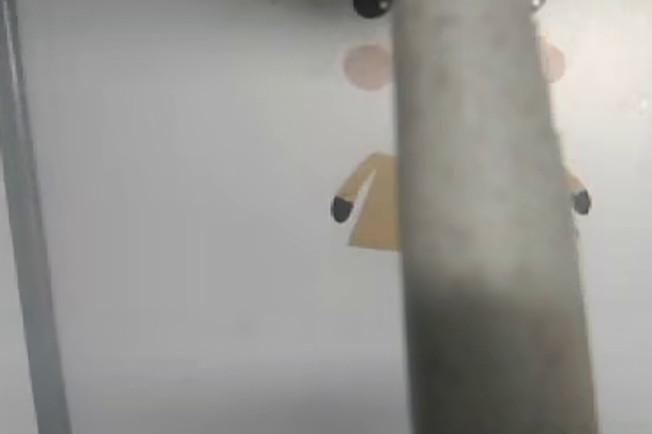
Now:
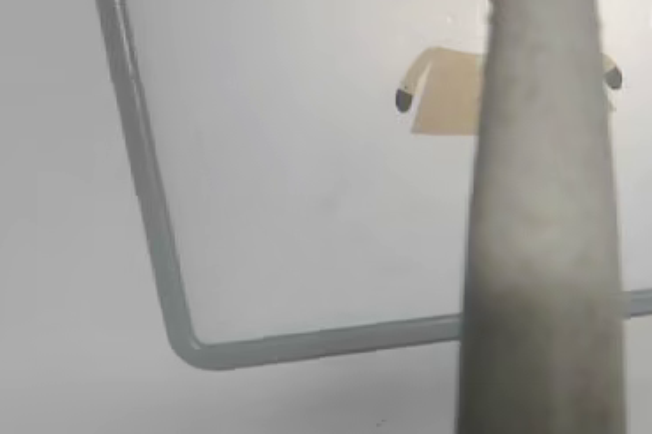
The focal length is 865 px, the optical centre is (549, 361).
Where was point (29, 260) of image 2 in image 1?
out of view
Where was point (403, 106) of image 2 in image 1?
[341, 216]
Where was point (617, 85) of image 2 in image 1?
[585, 209]
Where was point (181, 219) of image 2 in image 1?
[69, 327]
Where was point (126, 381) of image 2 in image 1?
out of view
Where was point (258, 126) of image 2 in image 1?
[170, 227]
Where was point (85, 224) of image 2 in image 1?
out of view
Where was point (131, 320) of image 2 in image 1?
out of view
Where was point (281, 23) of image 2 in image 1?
[205, 114]
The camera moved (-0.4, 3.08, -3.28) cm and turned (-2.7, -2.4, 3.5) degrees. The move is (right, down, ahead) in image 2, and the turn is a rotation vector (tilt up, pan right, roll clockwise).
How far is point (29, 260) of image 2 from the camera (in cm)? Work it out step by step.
Match in image 1: out of view, so can't triangulate
Depth by eye: about 27.0 cm
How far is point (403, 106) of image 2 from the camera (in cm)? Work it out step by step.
Match in image 1: (341, 216)
Lens distortion: small
With the camera's turn undone = (341, 216) rotated by (2.7, 2.4, -3.5) degrees = (368, 187)
Disparity in y = 187 - 106 = 81 px
Pixels from centre = 187 - 361 = -174 px
Depth = (focal length * move down - pixels from centre * move ahead) / disparity = (865 * 3.08 - (-174) * (-3.28)) / 81 = (2664.2 - 570.72) / 81 = 2093.48 / 81 = 25.8 cm
